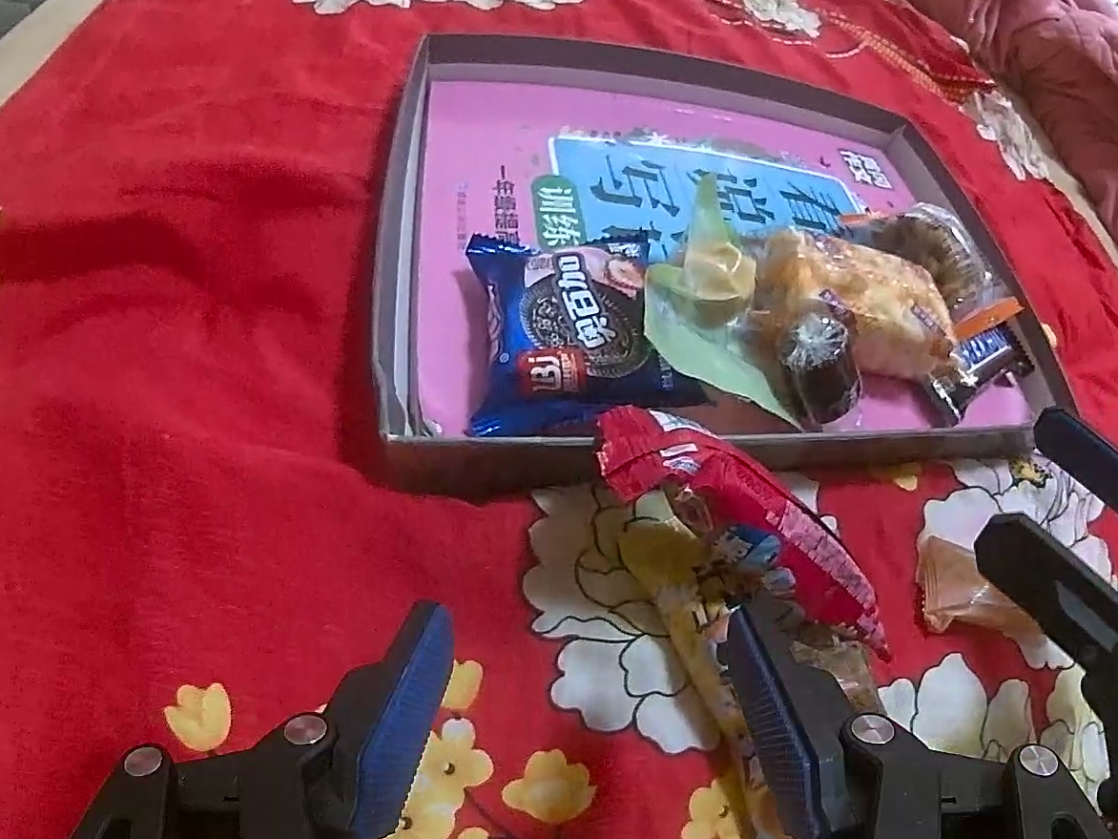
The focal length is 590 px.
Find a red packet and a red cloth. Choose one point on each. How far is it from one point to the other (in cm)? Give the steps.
Red packet: pixel (775, 541), depth: about 14.0 cm
Red cloth: pixel (133, 498), depth: about 12.9 cm
Offset in the image plane: about 17.5 cm
Depth offset = 14.0 - 12.9 = 1.1 cm
Total distance = sqrt(offset in the image plane^2 + depth offset^2) = sqrt(17.5^2 + 1.1^2) = 17.5 cm
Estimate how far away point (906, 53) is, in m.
0.400
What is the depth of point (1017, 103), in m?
0.527
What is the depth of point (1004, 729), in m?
0.172
